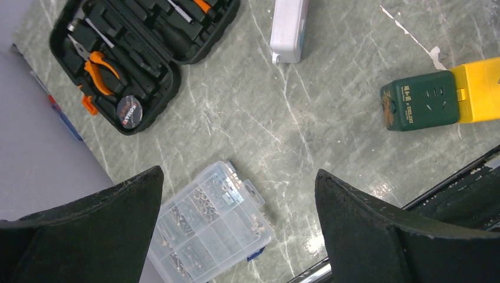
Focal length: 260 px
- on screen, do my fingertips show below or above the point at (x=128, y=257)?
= above
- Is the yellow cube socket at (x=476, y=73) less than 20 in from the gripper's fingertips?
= yes
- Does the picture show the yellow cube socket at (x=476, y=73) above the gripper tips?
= yes
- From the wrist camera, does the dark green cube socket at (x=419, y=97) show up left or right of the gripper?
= right
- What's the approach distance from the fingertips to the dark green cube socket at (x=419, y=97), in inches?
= 4.9
